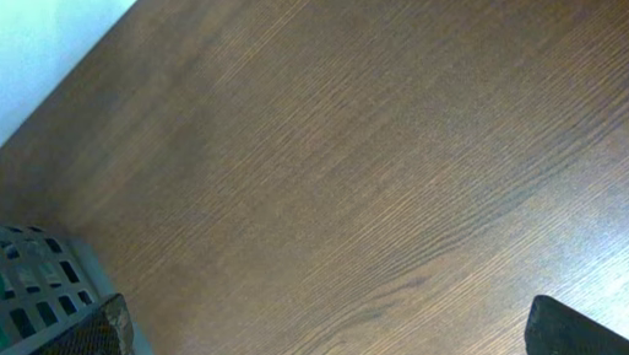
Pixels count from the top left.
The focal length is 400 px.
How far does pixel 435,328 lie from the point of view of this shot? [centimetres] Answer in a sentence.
The depth of pixel 435,328 is 36 cm.
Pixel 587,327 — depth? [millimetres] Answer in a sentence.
Relative to the camera, pixel 587,327 sits at a depth of 73 mm.
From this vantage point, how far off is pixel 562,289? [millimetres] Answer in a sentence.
In camera coordinates, pixel 562,289 has a depth of 329 mm.
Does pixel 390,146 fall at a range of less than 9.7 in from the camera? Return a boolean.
false
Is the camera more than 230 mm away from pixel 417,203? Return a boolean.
true
